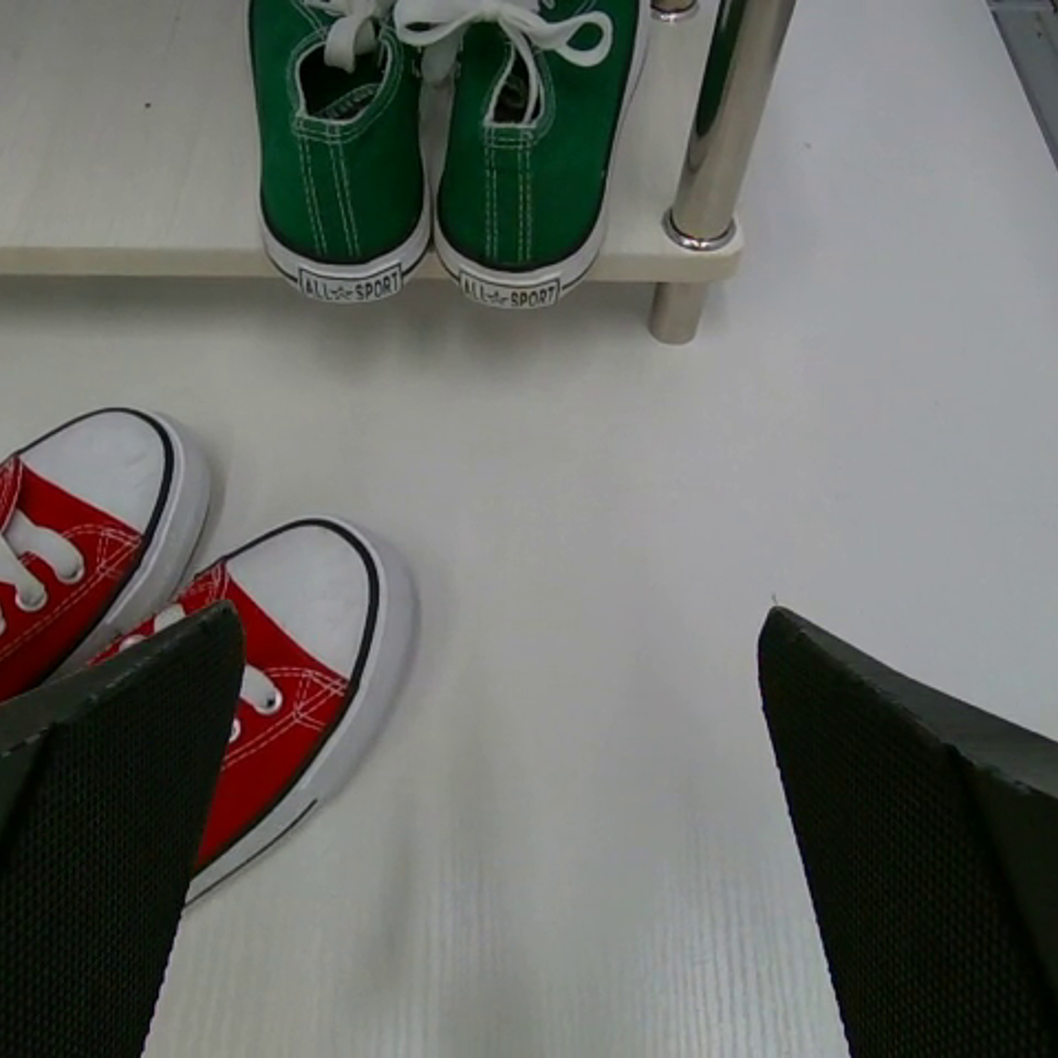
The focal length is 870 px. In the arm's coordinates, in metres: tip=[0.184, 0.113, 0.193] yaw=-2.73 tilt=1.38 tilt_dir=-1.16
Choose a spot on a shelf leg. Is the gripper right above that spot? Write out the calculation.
Shelf leg: pixel (704, 164)
Spot straight below the gripper: (515, 825)
Offset right in the image: about 0.073 m
Offset up in the image: about 0.227 m
Image right, in the arm's axes = (cos(yaw), sin(yaw)) = (cos(-2.73), sin(-2.73)) = (-0.916, -0.400)
Image up, in the arm's axes = (-sin(yaw), cos(yaw)) = (0.400, -0.916)
Move = offset right * image right + offset up * image up = 0.073 * (-0.916, -0.400) + 0.227 * (0.400, -0.916) = (0.024, -0.237) m
Goal = tip + move = (0.184, 0.113) + (0.024, -0.237) = (0.208, -0.124) m
Distance to move = sqrt(0.024^2 + (-0.237)^2) = 0.238 m
Lined up (within 0.02 m)? 0.238 >= 0.02, so no
